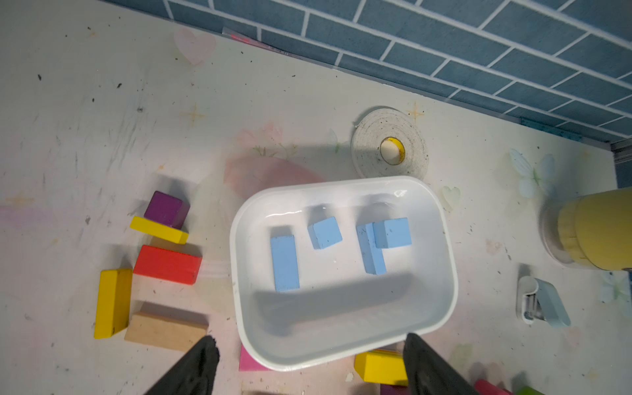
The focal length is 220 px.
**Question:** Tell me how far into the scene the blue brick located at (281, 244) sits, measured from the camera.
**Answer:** 26.5cm.

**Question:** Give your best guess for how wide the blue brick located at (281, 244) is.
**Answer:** 2.8cm.

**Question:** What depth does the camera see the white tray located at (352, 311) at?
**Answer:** 28.4cm.

